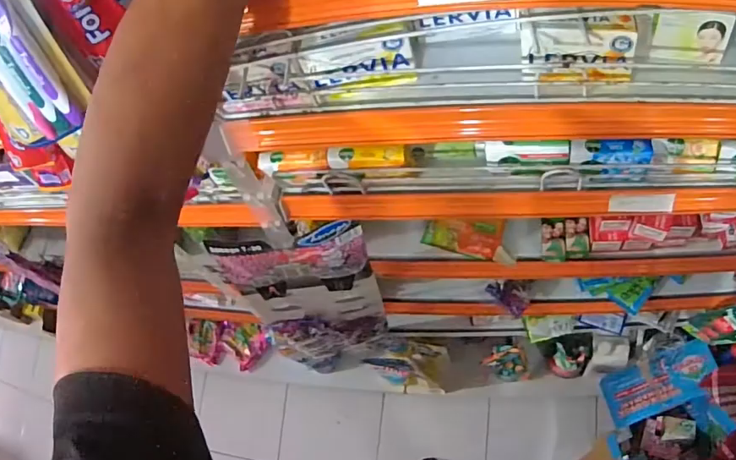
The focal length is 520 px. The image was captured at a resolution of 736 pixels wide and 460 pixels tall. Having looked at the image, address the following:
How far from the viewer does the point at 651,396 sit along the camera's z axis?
0.924m

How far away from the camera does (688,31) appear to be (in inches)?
14.12

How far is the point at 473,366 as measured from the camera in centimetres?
130.1

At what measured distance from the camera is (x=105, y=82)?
24.3 cm

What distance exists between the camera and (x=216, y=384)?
149.0 centimetres

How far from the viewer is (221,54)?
0.281 meters

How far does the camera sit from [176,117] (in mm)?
261

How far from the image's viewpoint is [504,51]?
439 millimetres
